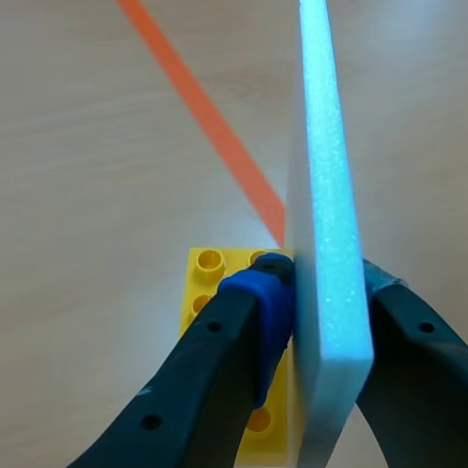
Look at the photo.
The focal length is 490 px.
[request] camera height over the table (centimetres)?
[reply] It's 23.3 centimetres up.
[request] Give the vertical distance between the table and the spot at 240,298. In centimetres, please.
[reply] It's 14.7 centimetres up.
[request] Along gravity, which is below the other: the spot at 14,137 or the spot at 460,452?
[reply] The spot at 14,137 is lower.
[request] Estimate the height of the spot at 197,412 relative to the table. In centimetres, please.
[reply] Its height is 16.4 centimetres.
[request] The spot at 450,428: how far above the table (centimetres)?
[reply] Its height is 16.2 centimetres.
